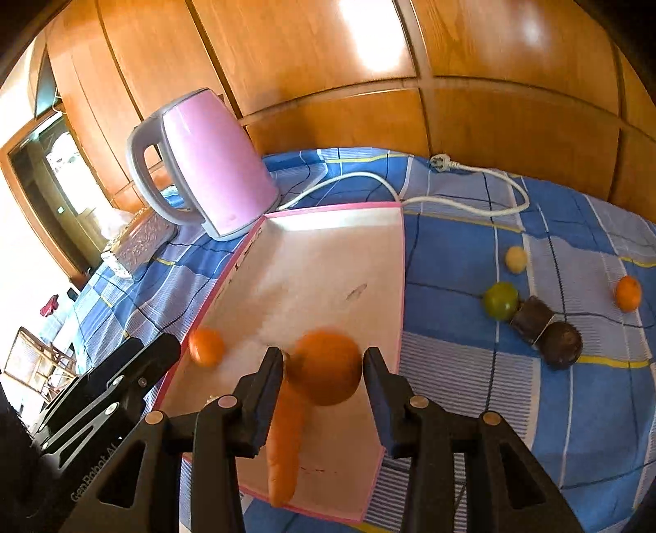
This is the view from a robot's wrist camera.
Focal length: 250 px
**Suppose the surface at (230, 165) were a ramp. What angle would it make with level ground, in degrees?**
Roughly 84°

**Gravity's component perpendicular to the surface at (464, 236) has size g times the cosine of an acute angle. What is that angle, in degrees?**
Roughly 0°

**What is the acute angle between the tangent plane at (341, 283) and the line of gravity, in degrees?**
Roughly 88°

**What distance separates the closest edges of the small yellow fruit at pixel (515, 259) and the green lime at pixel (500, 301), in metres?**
Roughly 0.041 meters

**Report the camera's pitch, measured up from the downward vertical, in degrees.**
Roughly 48°

